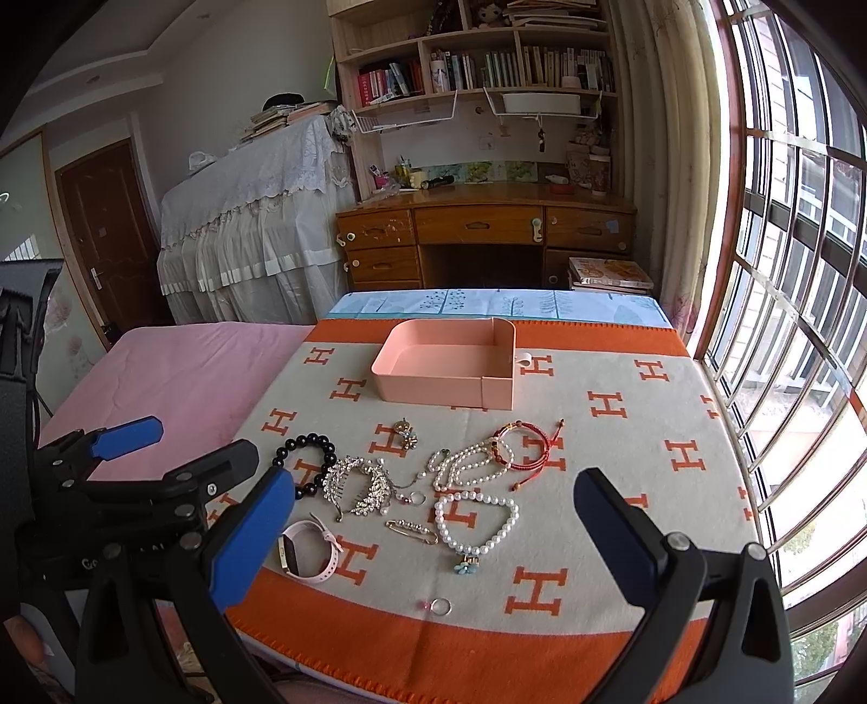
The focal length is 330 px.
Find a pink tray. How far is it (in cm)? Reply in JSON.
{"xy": [432, 363], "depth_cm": 47.6}
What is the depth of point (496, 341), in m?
0.480
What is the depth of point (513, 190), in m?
1.203
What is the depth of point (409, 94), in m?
1.105
